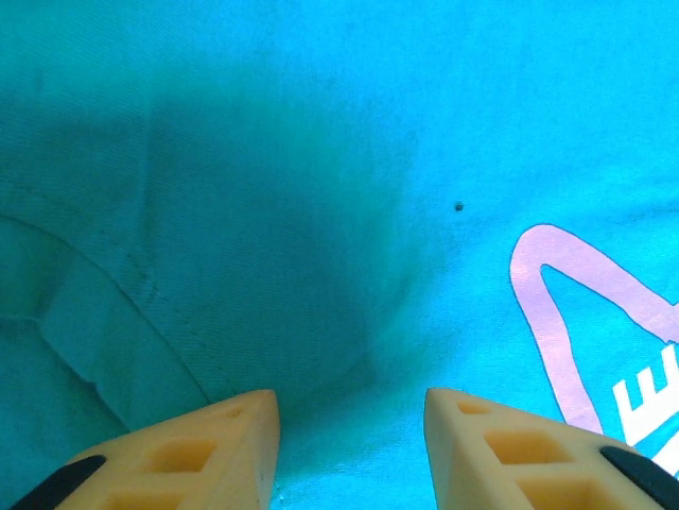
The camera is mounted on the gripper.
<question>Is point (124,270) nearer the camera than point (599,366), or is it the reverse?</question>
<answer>point (124,270)</answer>
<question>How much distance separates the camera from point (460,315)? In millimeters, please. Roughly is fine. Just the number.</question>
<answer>112</answer>
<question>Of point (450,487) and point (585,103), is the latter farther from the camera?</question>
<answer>yes</answer>
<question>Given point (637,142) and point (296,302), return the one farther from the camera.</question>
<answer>point (637,142)</answer>
